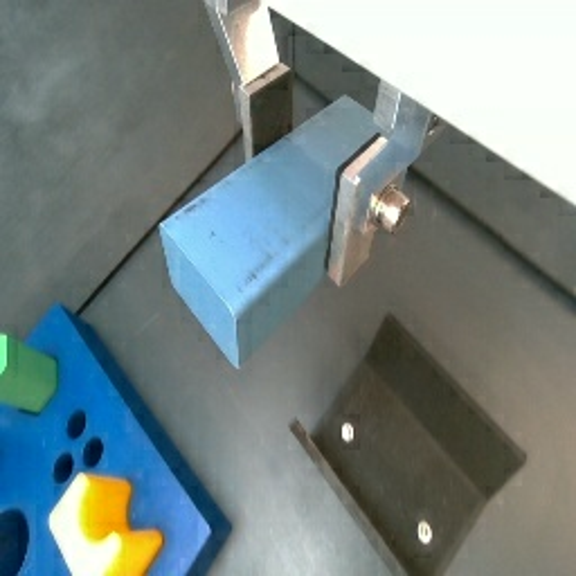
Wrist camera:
Q1. In this photo, does the point at column 478, row 30 lie less than 10cm from the point the shot was taken from? Yes or no?
A1. yes

Q2. For this image, determine the depth of the point at column 462, row 48.
A2. ~6.3cm

Q3. Where along the depth axis is the point at column 349, row 410, counting from the camera?
A3. ~29.7cm

Q4. From the camera's viewpoint, is the point at column 140, row 523 closer in than the point at column 37, row 73? Yes or no?
A4. yes

